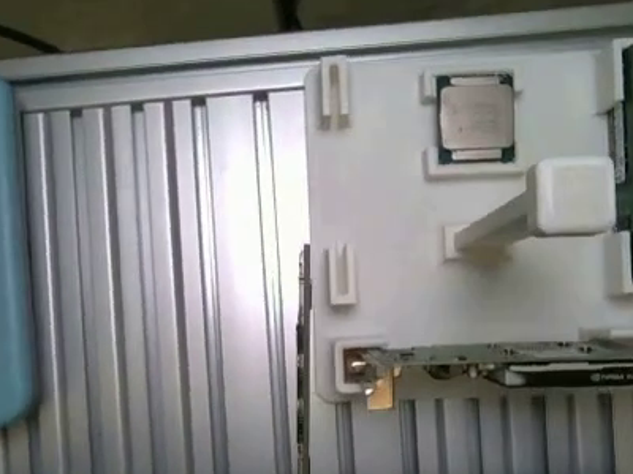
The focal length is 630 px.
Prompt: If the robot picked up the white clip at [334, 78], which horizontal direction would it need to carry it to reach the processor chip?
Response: Right

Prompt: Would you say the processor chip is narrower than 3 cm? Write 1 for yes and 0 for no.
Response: 0

